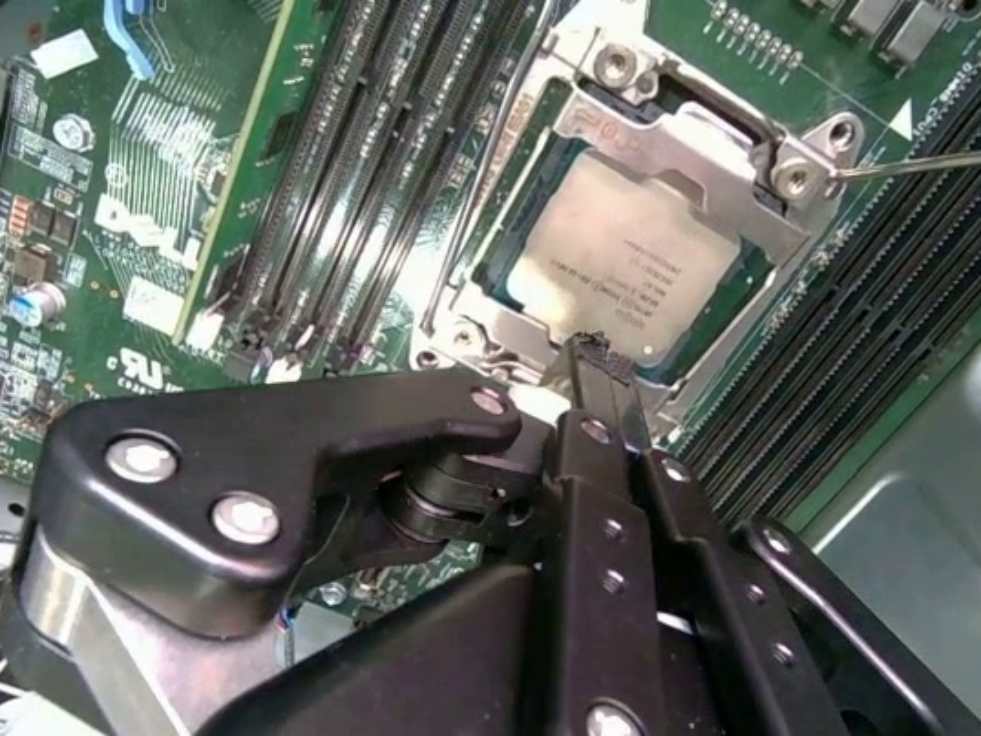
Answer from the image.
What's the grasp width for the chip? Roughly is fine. 43mm
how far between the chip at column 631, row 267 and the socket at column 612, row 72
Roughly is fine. 41mm
